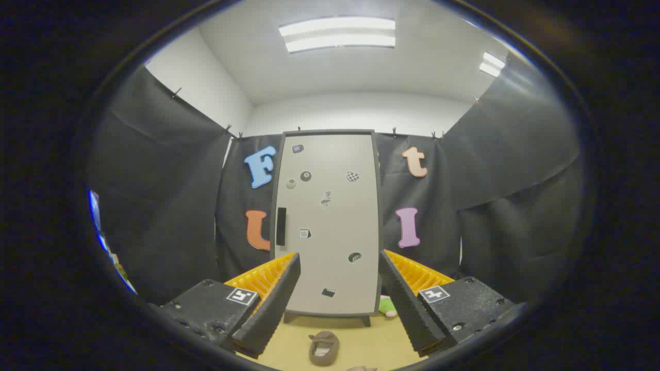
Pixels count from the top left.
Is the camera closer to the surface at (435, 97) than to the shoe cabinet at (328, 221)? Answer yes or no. No.
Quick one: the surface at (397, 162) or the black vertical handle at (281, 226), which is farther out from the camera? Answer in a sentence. Given the black vertical handle at (281, 226) and the surface at (397, 162), the farther one from the lens is the surface at (397, 162).
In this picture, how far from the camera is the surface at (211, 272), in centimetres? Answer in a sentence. From the viewpoint of this photo, the surface at (211, 272) is 92.4 centimetres away.
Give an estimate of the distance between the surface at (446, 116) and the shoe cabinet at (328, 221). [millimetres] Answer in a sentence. The shoe cabinet at (328, 221) lies at a distance from the surface at (446, 116) of about 2259 millimetres.
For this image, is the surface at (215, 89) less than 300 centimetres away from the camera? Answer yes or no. Yes.
